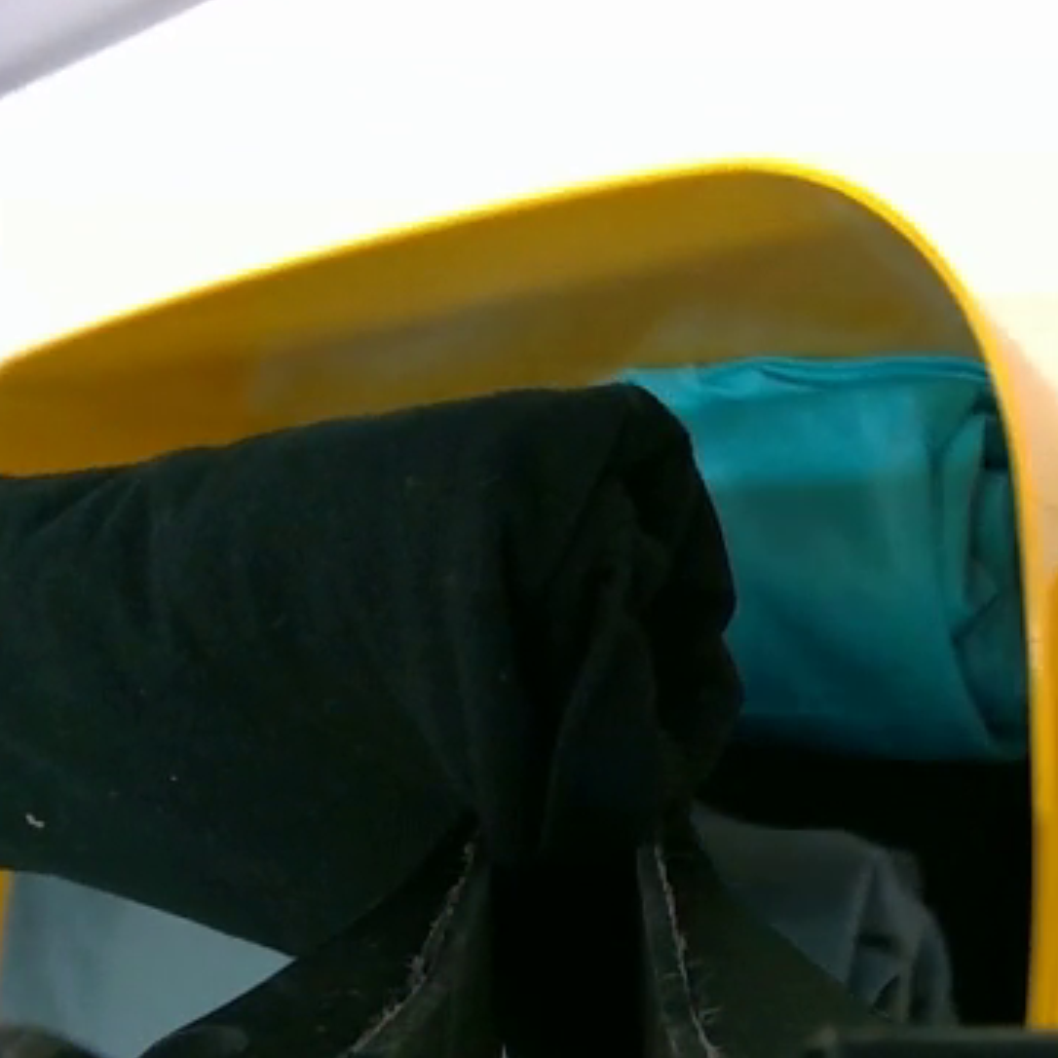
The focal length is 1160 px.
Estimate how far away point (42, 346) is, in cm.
29.3
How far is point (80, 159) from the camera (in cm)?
49.0
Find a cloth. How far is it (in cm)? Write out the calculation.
Pixel: (860, 483)
Edge pixels: (813, 359), (847, 752)
Size in pixels = sqrt((847 - 813)^2 + (752 - 359)^2) = 394 px
Actual size: about 8.4 cm
Distance from the camera = focal length * actual size / size in pixels = 1160 * 8.4 / 394 = 24.7 cm
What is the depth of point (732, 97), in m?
0.302
